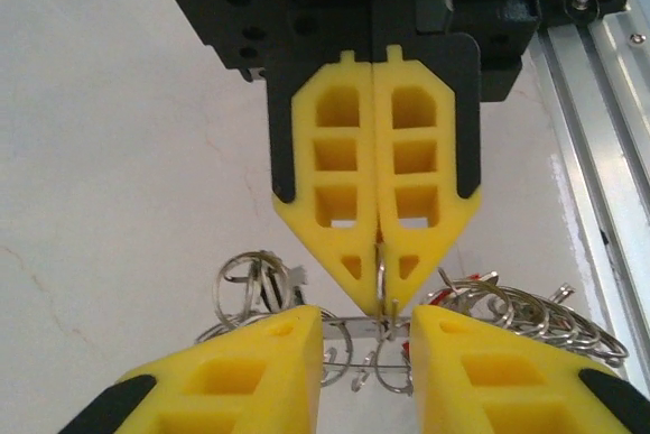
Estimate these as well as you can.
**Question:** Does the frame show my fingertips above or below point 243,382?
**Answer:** above

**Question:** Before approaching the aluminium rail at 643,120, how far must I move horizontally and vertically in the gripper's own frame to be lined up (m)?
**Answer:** right 0.191 m and down 0.030 m

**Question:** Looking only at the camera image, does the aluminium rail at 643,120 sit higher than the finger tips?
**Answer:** yes

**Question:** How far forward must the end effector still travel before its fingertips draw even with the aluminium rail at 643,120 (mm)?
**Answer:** about 213 mm

